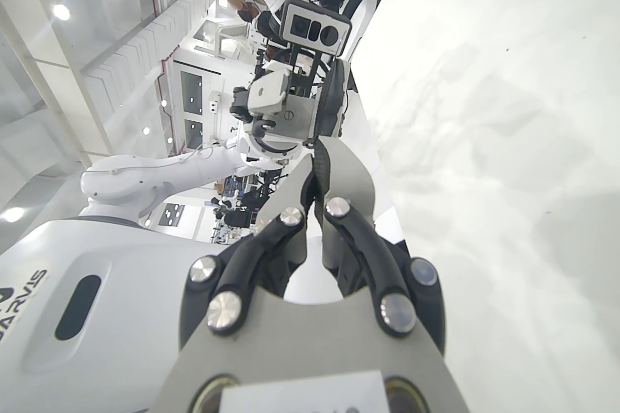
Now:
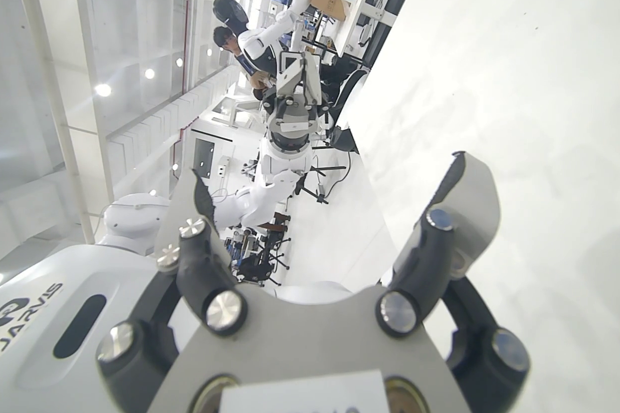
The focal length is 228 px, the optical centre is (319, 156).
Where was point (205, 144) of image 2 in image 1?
[191, 78]
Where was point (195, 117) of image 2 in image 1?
[176, 46]
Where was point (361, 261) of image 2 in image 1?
hidden
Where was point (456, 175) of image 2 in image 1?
moved
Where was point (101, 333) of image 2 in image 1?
[102, 313]
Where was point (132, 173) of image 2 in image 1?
[119, 111]
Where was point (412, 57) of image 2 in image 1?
out of view
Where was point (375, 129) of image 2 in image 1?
[385, 82]
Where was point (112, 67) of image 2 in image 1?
out of view
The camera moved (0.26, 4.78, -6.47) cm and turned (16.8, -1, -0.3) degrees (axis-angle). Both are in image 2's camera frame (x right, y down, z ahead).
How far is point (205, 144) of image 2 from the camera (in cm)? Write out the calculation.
In image 1: (191, 78)
Lens distortion: small
Corrected for the turn = (191, 78) rotated by (-16.8, 1, 0.3) degrees = (203, 147)
Parallax in y = 147 - 144 = 3 px, too small to triangulate
Depth by eye ≈ 539.9 cm
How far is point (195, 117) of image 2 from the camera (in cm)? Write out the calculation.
In image 1: (176, 46)
Lens distortion: small
Corrected for the turn = (176, 46) rotated by (-16.8, 1, 0.3) degrees = (194, 120)
Parallax in y = 120 - 117 = 3 px, too small to triangulate
Depth by eye ≈ 528.8 cm
